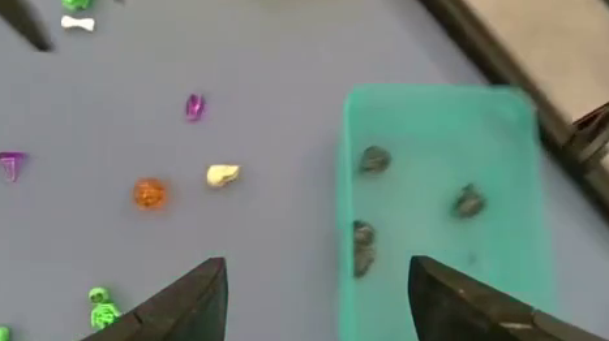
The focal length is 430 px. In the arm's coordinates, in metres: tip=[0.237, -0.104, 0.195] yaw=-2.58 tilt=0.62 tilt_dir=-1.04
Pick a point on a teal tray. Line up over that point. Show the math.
Teal tray: pixel (451, 227)
Going straight down, the gripper lands at: (286, 309)
Gap right in the picture ≈ 0.127 m
Gap up in the picture ≈ 0.062 m
Picture right, in the arm's axes = (cos(yaw), sin(yaw)) = (cos(-2.58), sin(-2.58)) = (-0.846, -0.533)
Picture up, in the arm's axes = (-sin(yaw), cos(yaw)) = (0.533, -0.846)
Move = gap right × picture right + gap up × picture up = 0.127 × (-0.846, -0.533) + 0.062 × (0.533, -0.846) = (-0.074, -0.120) m
New position = tip + move = (0.237, -0.104) + (-0.074, -0.120) = (0.163, -0.224) m
Length of the move = √((-0.074)² + (-0.120)²) = 0.141 m
Lined up before the move (within 0.02 m)? 0.141 ≥ 0.02, so no
